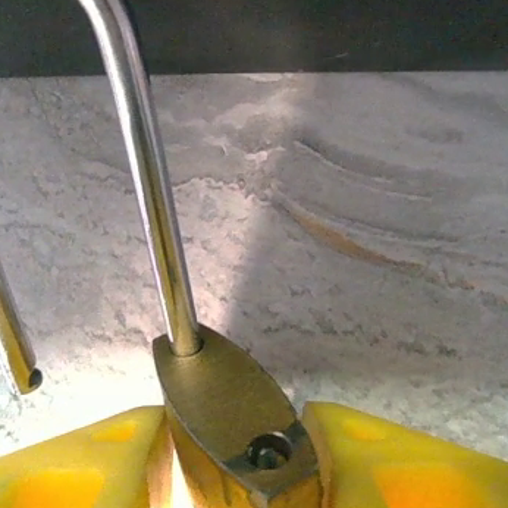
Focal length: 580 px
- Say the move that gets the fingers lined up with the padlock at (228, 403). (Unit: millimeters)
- left: 0 millimeters and up: 14 millimeters
